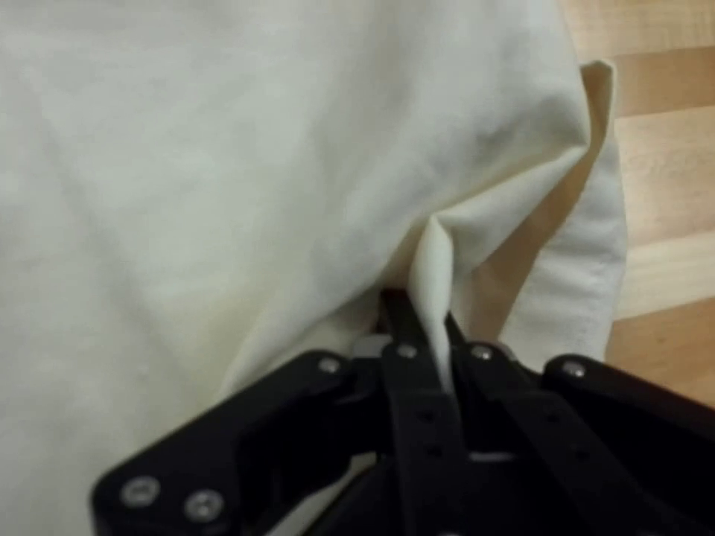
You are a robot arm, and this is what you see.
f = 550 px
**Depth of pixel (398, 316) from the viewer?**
15.1 centimetres.

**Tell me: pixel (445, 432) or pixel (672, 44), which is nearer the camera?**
Pixel (445, 432).

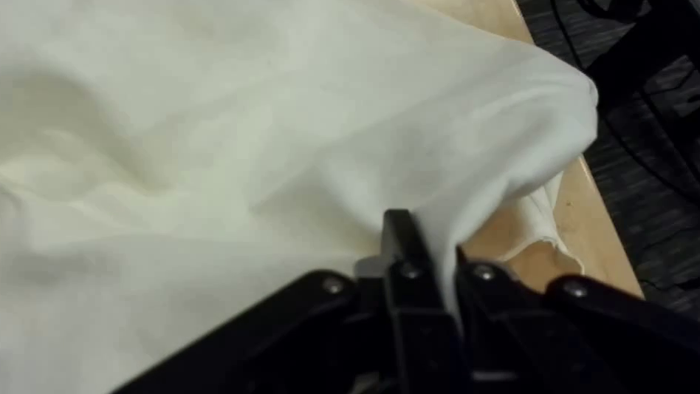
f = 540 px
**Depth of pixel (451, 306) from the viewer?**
12.6 centimetres.

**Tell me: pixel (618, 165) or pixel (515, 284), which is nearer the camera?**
Pixel (515, 284).

